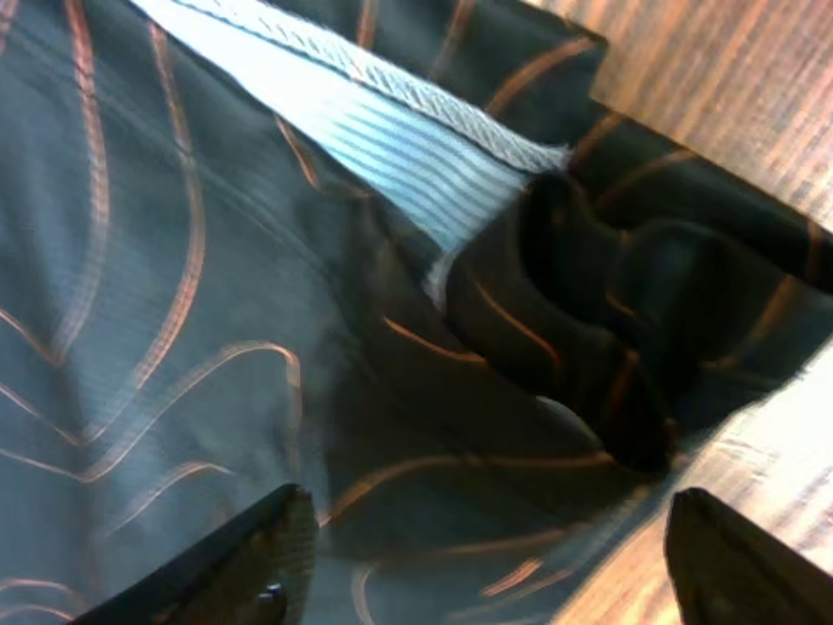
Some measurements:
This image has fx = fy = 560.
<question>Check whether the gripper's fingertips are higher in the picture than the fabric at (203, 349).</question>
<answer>No.</answer>
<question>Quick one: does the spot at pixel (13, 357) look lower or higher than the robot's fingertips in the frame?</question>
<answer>The spot at pixel (13, 357) is higher in the frame.</answer>
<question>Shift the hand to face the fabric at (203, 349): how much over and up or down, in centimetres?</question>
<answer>Adjust 6.0 cm left and 1.4 cm up.</answer>
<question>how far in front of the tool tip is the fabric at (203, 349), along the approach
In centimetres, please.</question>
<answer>Close to 3.2 cm.</answer>
